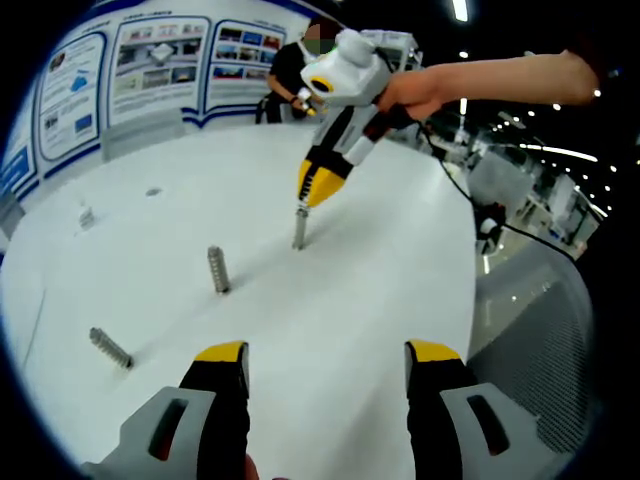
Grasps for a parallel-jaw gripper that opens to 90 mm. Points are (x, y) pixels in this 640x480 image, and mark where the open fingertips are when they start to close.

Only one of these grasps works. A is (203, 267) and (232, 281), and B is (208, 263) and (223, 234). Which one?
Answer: A

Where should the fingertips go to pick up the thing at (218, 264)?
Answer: [[202, 277], [236, 268]]

